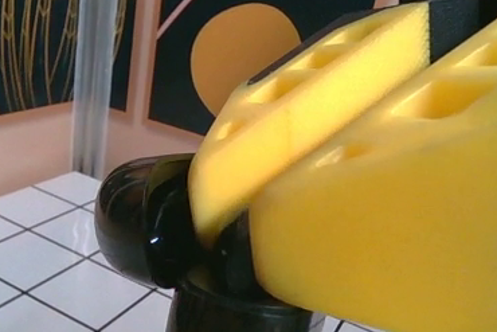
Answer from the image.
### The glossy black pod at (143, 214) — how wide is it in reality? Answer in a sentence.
The glossy black pod at (143, 214) has a width of 0.015 m.

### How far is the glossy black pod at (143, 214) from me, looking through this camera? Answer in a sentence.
The depth of the glossy black pod at (143, 214) is 0.073 m.

